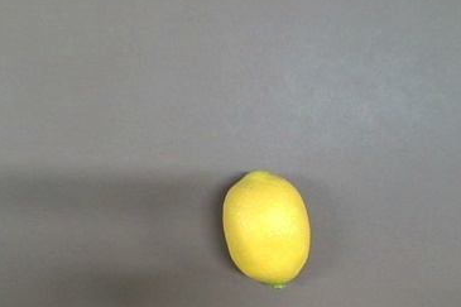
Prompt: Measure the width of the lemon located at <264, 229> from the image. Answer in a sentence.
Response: The span of the lemon located at <264, 229> from edge to edge is 0.065 m.

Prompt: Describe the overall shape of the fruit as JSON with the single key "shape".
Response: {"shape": "oval"}

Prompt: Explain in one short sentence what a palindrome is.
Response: A palindrome is a word or phrase that reads the same forwards and backwards.

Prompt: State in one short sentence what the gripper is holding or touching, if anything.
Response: No gripper is visible in the photo, and nothing is seen being held.

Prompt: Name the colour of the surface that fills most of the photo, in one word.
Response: Grey

